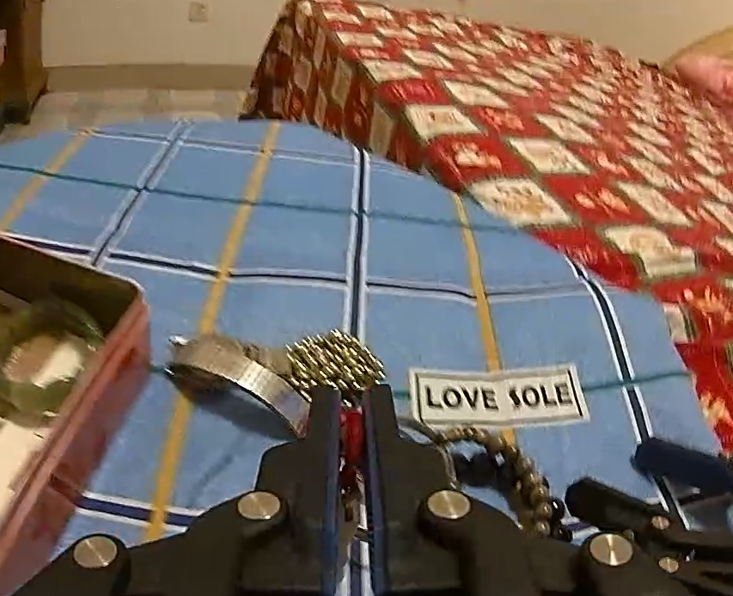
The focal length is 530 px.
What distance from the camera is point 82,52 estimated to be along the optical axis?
1.790m

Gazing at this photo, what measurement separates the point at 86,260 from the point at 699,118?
1463 millimetres

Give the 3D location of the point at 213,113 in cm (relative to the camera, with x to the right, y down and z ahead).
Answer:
(-59.4, -71.5, 191.2)

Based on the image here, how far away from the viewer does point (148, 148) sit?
390 millimetres

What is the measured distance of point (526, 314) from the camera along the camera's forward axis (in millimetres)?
316

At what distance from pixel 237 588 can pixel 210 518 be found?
0.050 feet

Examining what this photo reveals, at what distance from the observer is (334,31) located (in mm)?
912

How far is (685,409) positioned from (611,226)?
25.2 cm

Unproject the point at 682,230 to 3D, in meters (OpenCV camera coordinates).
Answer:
(0.345, -0.068, 0.500)

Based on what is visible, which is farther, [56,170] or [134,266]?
[56,170]

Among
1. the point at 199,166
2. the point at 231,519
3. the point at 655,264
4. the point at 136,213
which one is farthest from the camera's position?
the point at 655,264

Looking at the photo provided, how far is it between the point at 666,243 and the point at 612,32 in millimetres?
2594

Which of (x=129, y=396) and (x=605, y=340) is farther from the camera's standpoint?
(x=605, y=340)

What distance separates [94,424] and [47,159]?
26.7 centimetres

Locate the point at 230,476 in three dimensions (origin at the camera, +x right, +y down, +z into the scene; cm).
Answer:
(-5.6, 7.6, 21.0)

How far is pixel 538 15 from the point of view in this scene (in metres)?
2.254

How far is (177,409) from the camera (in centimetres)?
22.9

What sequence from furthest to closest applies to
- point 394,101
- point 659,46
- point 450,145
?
point 659,46, point 394,101, point 450,145

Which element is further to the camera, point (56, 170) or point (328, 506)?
point (56, 170)

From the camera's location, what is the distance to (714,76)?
59.30 inches

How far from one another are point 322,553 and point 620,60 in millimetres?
1908

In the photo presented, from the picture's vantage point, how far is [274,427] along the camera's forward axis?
23.5 centimetres

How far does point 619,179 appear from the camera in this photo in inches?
22.42
